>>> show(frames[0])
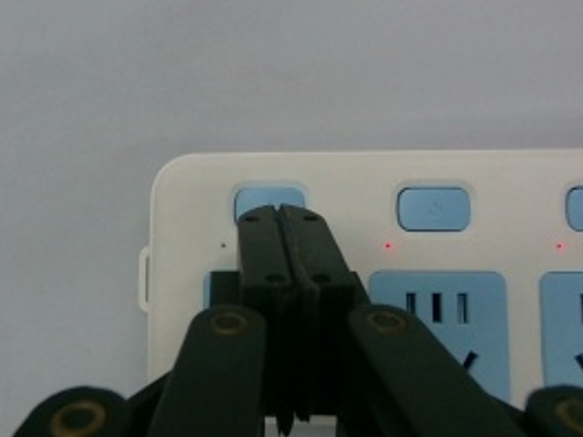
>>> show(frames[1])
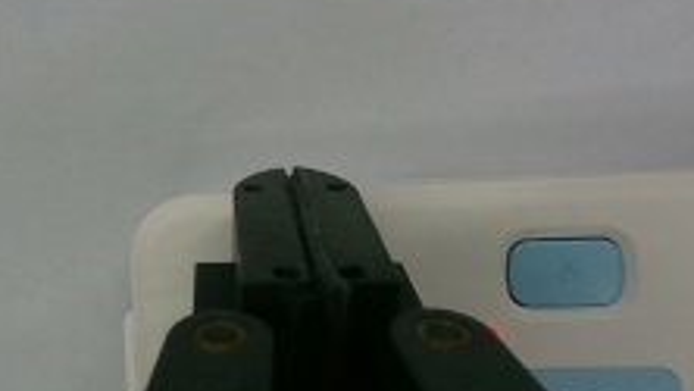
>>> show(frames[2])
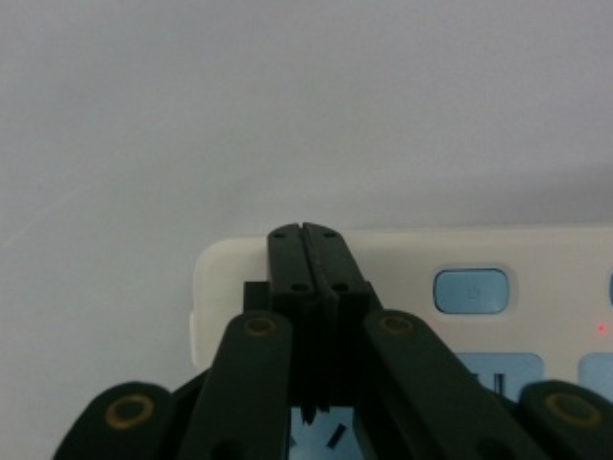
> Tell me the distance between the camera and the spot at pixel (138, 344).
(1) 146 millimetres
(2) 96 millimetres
(1) 146 millimetres
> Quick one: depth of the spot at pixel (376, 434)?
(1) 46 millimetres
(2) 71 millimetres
(2) 71 millimetres
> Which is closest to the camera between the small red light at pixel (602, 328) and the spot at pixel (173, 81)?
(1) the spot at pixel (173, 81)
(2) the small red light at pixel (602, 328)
(2) the small red light at pixel (602, 328)
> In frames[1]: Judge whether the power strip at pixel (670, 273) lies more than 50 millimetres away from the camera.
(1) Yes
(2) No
(1) Yes
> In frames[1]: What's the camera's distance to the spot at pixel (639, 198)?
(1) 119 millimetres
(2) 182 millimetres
(1) 119 millimetres
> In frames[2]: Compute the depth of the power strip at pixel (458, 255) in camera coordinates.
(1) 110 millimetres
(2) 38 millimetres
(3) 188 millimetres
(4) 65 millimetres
(1) 110 millimetres
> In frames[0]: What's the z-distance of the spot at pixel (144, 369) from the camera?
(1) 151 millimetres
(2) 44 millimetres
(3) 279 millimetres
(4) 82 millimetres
(1) 151 millimetres
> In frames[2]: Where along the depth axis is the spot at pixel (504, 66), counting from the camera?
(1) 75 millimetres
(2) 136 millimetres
(2) 136 millimetres
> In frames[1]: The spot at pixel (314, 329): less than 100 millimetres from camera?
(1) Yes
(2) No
(1) Yes
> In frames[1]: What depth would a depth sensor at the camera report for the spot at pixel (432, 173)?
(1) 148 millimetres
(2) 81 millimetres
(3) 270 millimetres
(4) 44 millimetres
(1) 148 millimetres
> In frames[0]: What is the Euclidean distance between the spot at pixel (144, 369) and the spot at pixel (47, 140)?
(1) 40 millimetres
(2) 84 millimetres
(2) 84 millimetres
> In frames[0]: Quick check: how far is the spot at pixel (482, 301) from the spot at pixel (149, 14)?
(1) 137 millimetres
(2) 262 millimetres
(1) 137 millimetres
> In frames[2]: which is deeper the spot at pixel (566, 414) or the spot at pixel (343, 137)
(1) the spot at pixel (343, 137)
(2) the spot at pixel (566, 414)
(1) the spot at pixel (343, 137)
